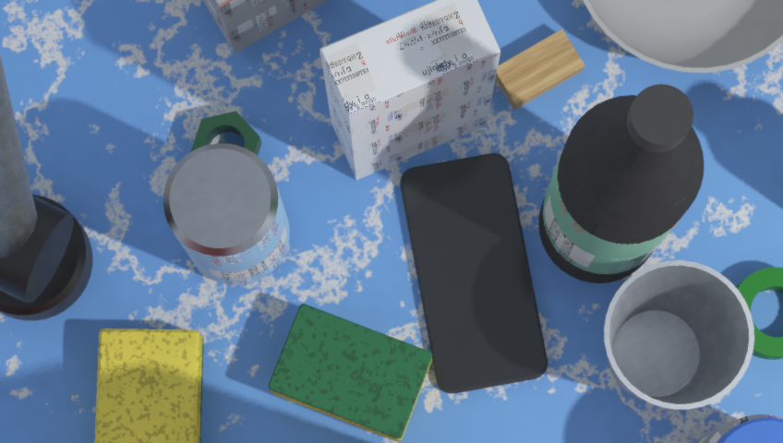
Depth reading at the spot at pixel column 704, row 313 (centimeters)? Digits only.
116.6

how about the block near column 538, row 69, is it farther than 49 cm from the camera
Yes.

How far does the box near column 410, row 83 lie from the point of view of this shot (centimeters)? Digits only.
105.0

Depth estimate for the sponge near column 350, row 372, please. Measure in centimeters. Digits only.
117.0

what depth is the cup near column 678, row 335 at
Measure in centimeters. Digits only.
120.3

quick q: the spot at pixel column 321, row 50 farther from cam than the spot at pixel column 174, row 87?
No.

How far away does the spot at pixel column 712, row 265 sit from the point where this was shot (centimeters)? Digits only.
121.5

